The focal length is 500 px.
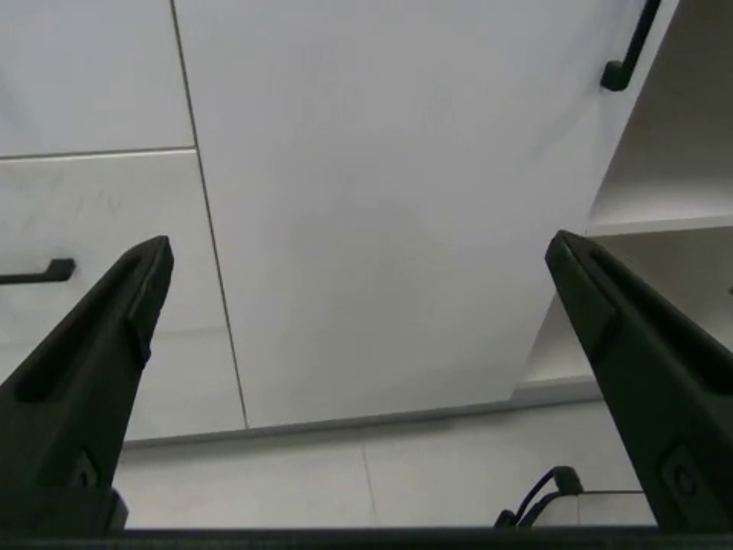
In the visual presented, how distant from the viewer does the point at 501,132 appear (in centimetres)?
46.5

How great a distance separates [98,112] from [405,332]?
1.332 ft

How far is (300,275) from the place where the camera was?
20.89 inches

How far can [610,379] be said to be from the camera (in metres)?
0.110

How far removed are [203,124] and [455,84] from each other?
8.44 inches

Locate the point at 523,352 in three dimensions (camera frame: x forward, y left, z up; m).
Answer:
(0.691, -0.210, -0.104)

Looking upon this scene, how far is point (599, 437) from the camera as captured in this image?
840 mm

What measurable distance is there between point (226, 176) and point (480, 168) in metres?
0.239

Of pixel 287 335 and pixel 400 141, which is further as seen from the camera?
pixel 287 335

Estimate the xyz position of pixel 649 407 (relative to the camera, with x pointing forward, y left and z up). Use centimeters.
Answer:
(9.6, -5.2, -2.5)

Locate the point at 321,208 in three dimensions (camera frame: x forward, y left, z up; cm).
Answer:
(48.2, 4.5, 6.5)

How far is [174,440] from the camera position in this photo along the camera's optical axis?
76.4cm

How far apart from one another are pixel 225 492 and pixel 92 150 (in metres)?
0.539

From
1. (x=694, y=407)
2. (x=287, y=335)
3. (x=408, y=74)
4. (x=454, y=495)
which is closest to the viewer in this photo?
(x=694, y=407)

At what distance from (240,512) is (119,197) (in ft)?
1.634

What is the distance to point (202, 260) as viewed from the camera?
0.495 meters

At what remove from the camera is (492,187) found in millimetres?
503

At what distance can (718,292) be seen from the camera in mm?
822

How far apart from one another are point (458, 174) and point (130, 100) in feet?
0.977

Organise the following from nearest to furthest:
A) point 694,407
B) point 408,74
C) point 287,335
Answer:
point 694,407
point 408,74
point 287,335

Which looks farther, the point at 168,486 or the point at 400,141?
the point at 168,486

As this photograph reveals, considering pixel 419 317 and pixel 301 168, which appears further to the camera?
pixel 419 317

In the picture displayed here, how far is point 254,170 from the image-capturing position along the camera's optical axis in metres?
0.442
